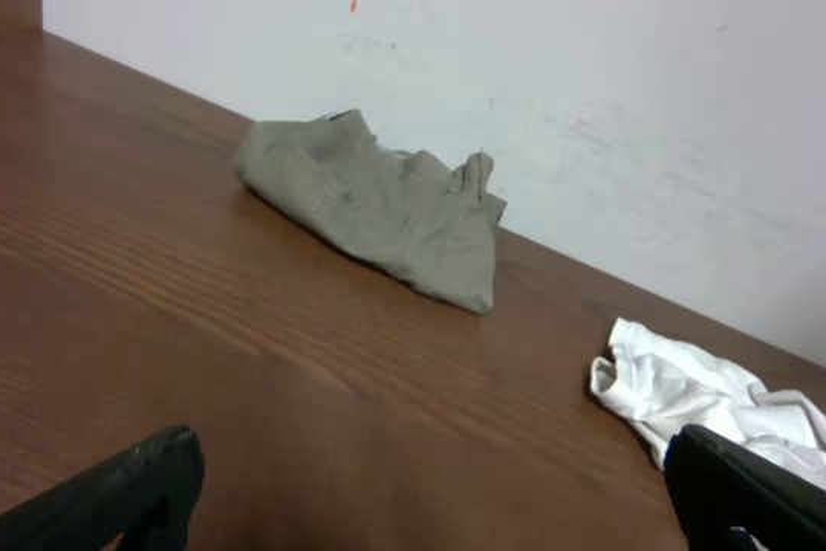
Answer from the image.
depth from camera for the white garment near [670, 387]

Roughly 420 mm.

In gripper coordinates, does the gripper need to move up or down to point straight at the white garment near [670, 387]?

Down.

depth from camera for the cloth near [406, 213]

Roughly 462 mm.

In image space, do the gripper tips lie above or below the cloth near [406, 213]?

Below.

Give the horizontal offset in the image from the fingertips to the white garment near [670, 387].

198 mm right.

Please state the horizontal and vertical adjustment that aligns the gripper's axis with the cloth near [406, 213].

30 mm left, 78 mm down.

